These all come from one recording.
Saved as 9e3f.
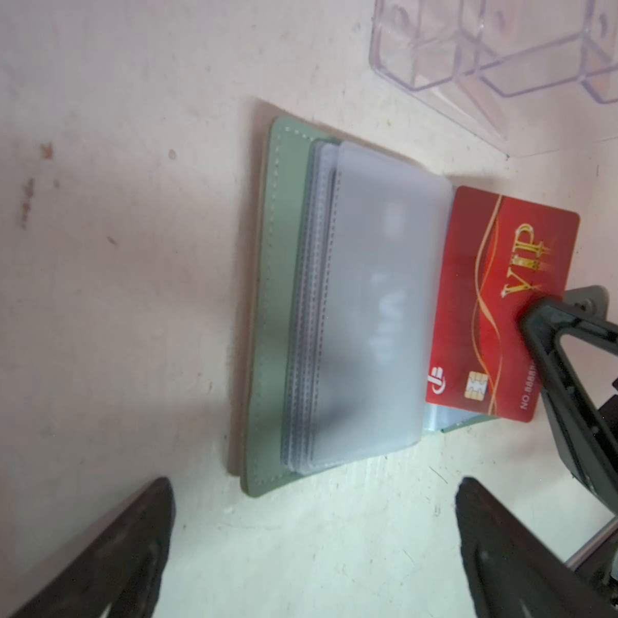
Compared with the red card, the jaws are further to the left in the image.
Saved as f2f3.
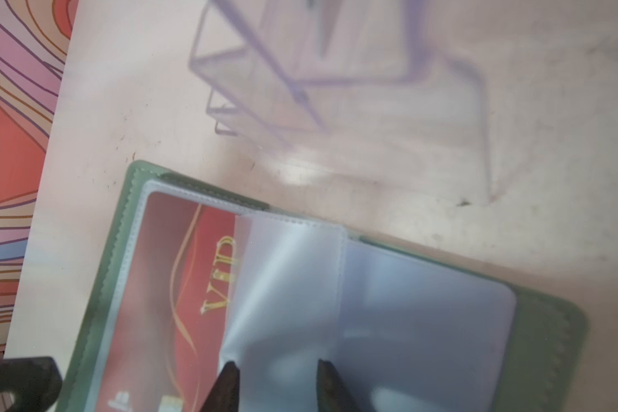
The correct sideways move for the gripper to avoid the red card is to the right.
